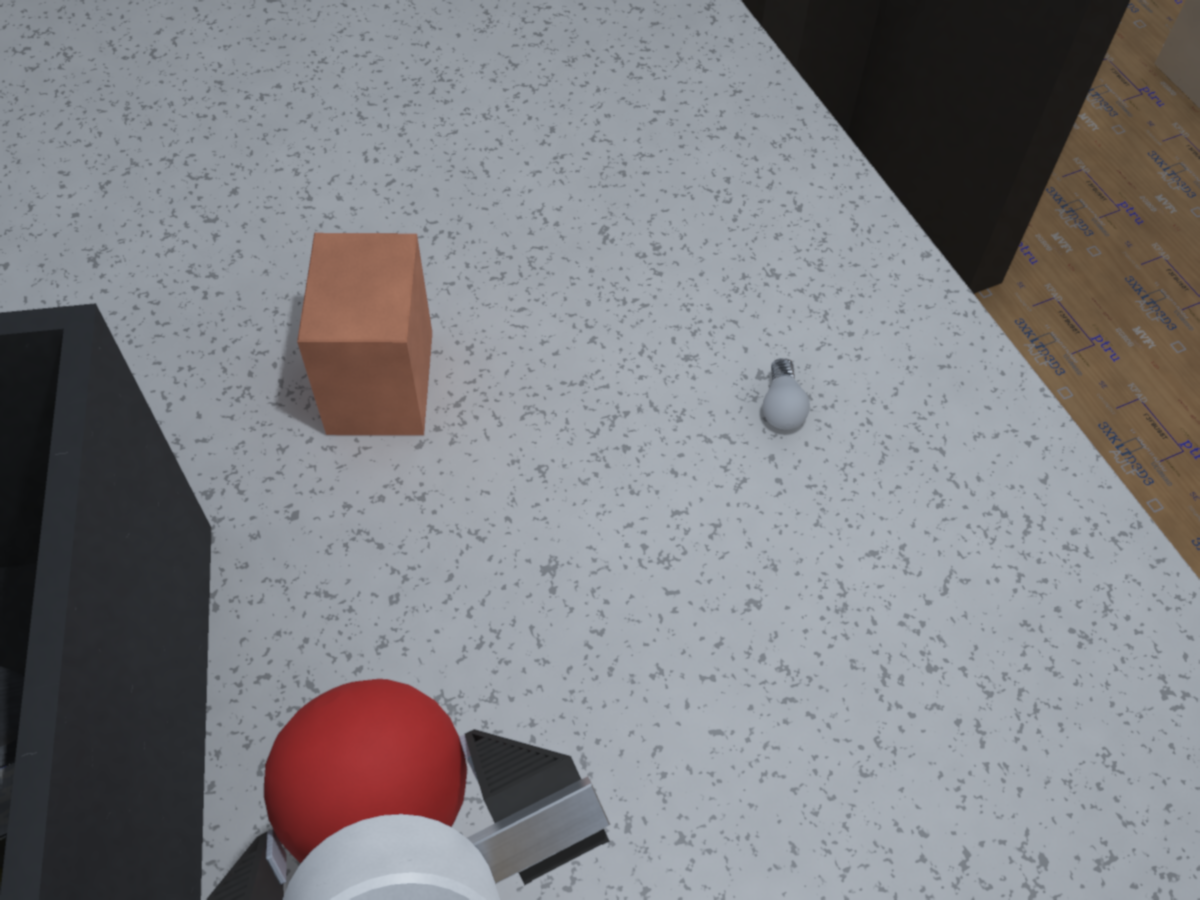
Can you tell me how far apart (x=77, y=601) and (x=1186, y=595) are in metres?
0.484

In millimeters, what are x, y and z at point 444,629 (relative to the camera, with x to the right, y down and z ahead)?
(-72, 83, 566)

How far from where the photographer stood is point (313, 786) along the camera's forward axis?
0.385m

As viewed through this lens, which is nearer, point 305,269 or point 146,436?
point 146,436

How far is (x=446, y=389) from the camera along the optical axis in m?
0.638

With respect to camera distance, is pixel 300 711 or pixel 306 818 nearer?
pixel 306 818

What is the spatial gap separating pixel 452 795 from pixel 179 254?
0.403m

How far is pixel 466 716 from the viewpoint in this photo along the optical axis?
0.544 metres

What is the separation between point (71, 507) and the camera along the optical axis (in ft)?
1.322

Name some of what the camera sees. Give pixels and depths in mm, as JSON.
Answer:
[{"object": "box", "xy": [367, 333], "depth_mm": 558}]

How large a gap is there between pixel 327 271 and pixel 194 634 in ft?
0.577

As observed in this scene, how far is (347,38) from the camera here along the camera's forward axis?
2.566 feet

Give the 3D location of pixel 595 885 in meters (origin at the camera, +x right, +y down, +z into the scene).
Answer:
(-0.002, 0.179, 0.507)

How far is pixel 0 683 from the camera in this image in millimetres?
436

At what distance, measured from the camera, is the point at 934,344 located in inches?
25.97

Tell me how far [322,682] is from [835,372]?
30.4cm

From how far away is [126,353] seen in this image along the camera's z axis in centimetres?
64.7

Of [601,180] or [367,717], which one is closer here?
[367,717]
